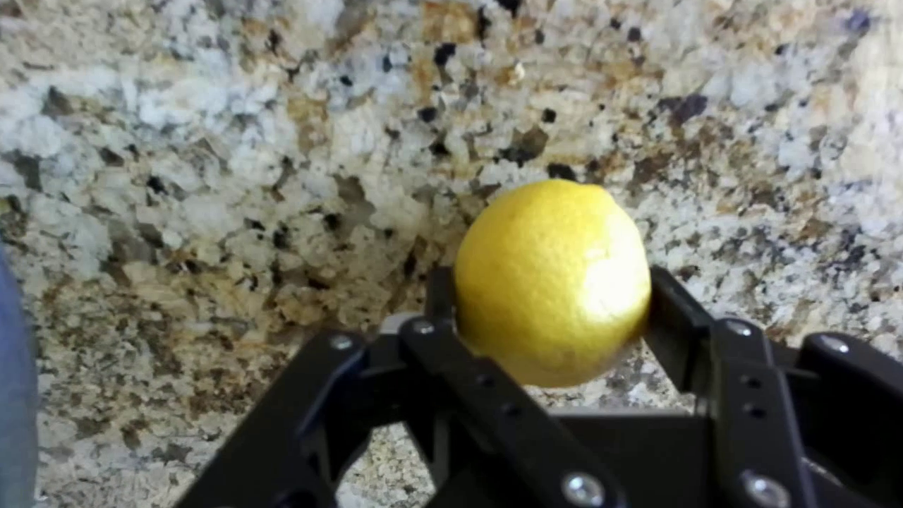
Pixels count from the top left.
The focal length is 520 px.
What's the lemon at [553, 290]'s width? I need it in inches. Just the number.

2.1

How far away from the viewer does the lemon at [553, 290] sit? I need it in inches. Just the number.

5.3

